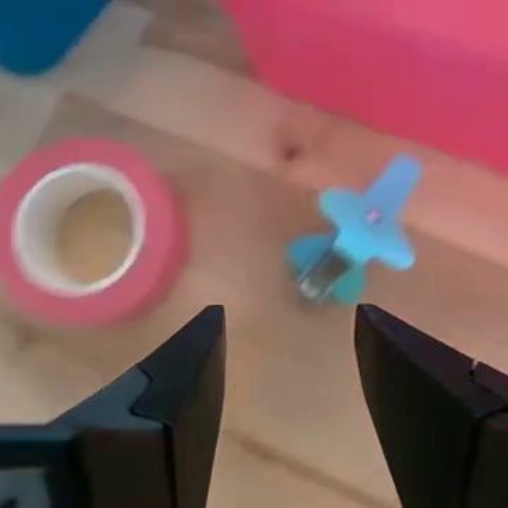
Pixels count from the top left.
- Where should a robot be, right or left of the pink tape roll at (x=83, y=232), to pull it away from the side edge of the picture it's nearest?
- right
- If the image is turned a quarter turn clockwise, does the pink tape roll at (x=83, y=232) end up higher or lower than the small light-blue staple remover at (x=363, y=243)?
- higher
